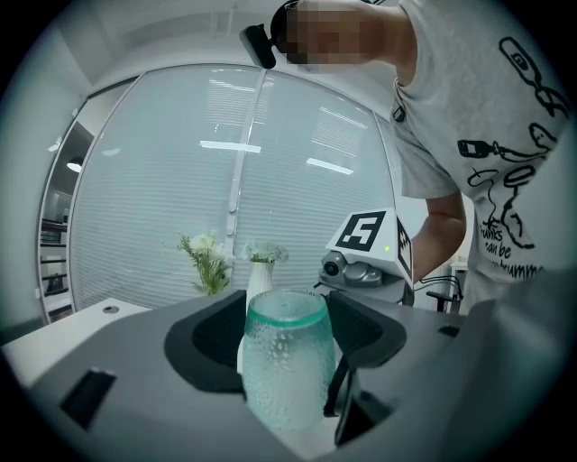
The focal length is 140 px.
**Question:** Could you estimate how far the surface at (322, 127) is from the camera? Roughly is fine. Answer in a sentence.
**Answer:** The distance from the camera to the surface at (322, 127) is 75 cm.

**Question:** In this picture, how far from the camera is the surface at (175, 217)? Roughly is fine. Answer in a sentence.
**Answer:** The camera's distance to the surface at (175, 217) comes out to 47 cm.

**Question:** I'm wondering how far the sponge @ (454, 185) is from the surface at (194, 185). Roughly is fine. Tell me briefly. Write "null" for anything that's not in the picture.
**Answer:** null

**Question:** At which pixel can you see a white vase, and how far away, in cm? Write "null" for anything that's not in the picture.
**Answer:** (259, 277), 36 cm

